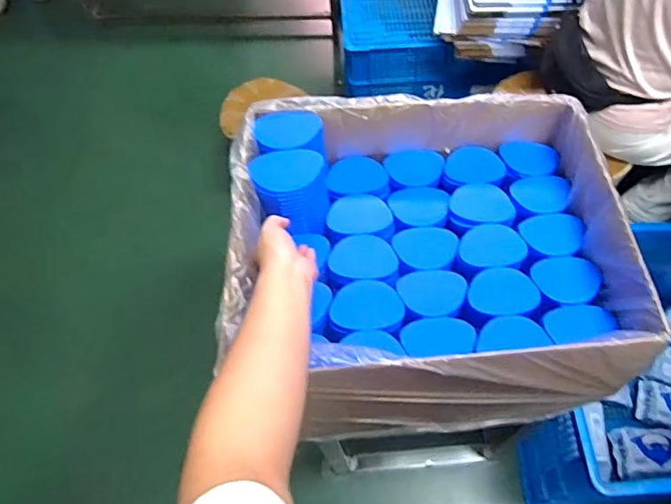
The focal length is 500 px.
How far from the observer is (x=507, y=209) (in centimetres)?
71.6

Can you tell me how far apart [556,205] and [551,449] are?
71.1cm

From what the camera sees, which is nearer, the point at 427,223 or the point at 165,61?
the point at 427,223

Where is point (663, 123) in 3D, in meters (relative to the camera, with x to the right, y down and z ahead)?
(0.726, -0.281, 0.980)

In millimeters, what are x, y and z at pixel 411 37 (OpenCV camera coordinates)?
(239, -669, 1469)

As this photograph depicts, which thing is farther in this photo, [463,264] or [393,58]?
[393,58]

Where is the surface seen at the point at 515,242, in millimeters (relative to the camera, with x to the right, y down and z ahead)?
(258, -13, 681)

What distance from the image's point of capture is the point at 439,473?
1319 millimetres

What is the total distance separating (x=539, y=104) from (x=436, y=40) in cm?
89.1

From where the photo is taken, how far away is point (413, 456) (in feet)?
4.381

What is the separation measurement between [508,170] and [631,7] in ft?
1.566

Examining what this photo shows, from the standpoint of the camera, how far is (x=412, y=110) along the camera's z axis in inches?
27.83

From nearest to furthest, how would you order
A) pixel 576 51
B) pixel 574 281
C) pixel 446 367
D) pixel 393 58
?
pixel 446 367 → pixel 574 281 → pixel 576 51 → pixel 393 58

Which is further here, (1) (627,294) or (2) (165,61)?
(2) (165,61)

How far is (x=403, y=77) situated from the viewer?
1552mm

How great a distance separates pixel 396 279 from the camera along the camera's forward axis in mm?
693

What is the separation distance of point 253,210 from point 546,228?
1.351 feet

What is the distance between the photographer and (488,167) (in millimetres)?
753

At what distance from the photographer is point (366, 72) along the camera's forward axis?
1.524 metres

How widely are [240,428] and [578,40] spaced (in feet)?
3.315

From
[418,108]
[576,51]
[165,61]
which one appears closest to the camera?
[418,108]

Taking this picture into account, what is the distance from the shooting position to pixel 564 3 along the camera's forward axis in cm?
109.5

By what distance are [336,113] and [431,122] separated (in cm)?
14.3
